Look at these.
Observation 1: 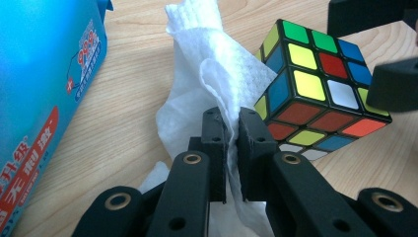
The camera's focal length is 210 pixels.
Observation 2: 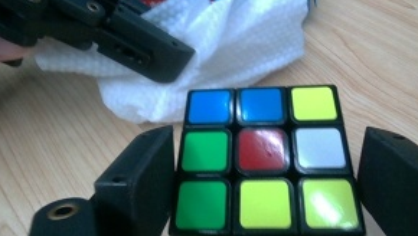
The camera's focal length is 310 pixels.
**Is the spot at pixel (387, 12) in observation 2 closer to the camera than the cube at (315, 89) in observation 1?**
no

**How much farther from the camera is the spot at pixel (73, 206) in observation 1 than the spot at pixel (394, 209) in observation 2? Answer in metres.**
0.024 m

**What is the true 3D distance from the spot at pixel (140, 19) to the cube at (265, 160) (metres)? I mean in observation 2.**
0.096 m

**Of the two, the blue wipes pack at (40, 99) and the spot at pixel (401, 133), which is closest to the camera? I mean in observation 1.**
the blue wipes pack at (40, 99)

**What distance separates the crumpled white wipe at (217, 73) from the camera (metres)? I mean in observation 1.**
0.081 m

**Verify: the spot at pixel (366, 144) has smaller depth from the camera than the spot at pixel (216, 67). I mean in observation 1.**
no

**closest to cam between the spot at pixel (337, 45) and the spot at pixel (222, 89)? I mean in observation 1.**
the spot at pixel (222, 89)

